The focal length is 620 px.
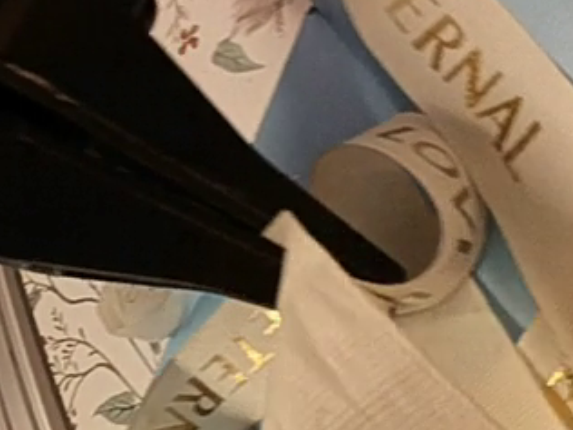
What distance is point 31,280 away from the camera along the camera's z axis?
0.320m

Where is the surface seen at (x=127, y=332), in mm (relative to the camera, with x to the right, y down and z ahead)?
(-67, 50, 253)

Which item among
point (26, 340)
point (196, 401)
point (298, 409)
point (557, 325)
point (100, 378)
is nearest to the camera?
point (298, 409)

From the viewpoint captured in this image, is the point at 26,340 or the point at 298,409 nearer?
the point at 298,409

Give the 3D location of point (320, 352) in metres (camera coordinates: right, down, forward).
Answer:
(0.004, 0.015, 0.068)

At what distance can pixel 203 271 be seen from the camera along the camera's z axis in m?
0.090

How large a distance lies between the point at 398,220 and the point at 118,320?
0.182m

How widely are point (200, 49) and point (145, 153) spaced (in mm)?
181

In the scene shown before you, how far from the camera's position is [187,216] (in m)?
0.088

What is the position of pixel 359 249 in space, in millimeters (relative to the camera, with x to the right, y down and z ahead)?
(12, 6, 99)

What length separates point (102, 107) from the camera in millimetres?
83

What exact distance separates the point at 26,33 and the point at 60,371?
0.245m

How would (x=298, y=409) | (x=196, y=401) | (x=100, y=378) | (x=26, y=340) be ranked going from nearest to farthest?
(x=298, y=409) → (x=196, y=401) → (x=100, y=378) → (x=26, y=340)

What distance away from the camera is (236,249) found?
0.299ft

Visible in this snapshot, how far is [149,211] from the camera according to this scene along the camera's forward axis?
0.283 feet

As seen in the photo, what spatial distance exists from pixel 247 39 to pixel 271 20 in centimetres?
1.3

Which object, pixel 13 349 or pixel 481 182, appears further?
pixel 13 349

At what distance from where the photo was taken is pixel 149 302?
239 millimetres

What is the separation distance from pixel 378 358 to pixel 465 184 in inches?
1.92

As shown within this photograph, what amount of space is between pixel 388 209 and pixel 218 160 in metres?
0.033

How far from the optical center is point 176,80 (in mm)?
88

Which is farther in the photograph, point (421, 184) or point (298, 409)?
point (421, 184)

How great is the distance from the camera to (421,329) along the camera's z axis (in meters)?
0.103
